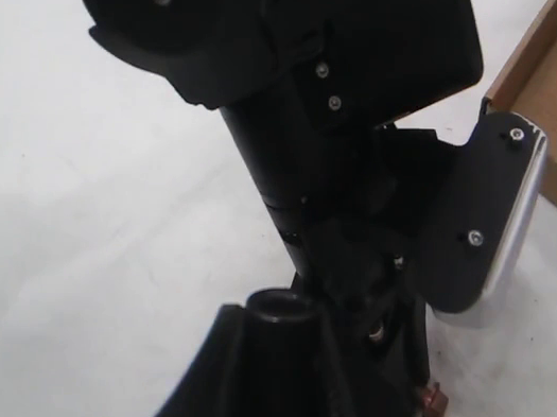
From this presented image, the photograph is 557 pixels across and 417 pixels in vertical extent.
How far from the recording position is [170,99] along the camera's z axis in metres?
0.400

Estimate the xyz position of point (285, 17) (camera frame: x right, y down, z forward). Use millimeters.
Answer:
(2, -53, 145)

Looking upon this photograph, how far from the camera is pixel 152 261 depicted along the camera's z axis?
34.9 centimetres

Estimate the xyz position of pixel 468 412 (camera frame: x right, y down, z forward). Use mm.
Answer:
(100, 107, 280)

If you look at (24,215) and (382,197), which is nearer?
(382,197)

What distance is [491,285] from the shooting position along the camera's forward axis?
15.4cm

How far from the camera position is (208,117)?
38.4cm

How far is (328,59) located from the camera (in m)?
0.153

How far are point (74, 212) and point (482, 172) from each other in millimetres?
300

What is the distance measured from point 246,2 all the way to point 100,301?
0.260 meters

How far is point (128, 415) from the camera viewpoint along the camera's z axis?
314 mm

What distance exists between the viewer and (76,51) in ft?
1.435

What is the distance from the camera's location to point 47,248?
37.1cm

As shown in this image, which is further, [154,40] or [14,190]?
[14,190]

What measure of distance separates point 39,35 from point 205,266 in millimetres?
268

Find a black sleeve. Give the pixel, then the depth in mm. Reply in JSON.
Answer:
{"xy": [281, 309], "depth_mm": 104}

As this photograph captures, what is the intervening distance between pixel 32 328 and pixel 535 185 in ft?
1.039

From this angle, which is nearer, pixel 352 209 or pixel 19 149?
pixel 352 209
